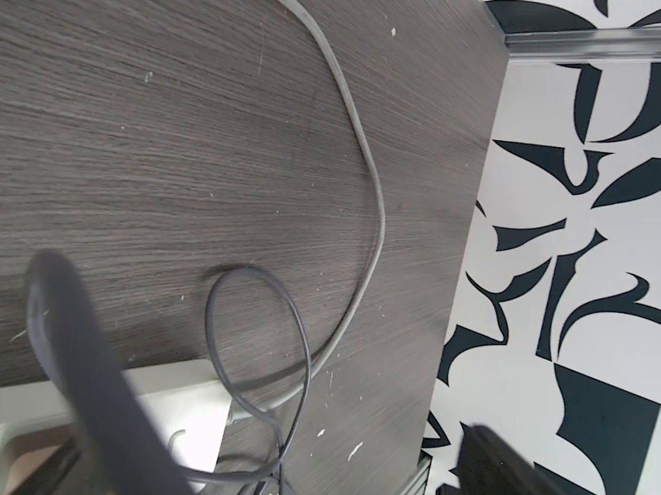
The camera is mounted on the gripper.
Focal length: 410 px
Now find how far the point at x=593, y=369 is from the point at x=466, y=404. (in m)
0.217 meters.
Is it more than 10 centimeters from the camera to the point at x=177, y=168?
Yes.
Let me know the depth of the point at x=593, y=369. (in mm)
730 millimeters.
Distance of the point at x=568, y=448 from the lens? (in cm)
75.5 centimeters.
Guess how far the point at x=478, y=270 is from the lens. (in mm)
816 millimeters.
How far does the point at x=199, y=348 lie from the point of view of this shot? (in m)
0.269 meters.
